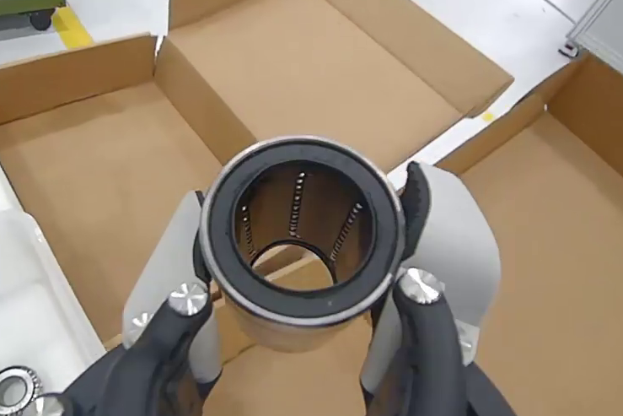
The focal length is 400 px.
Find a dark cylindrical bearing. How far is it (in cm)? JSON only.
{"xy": [312, 194], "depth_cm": 11.9}
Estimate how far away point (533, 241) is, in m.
0.316
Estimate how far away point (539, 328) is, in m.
0.298
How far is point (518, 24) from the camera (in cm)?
235.6
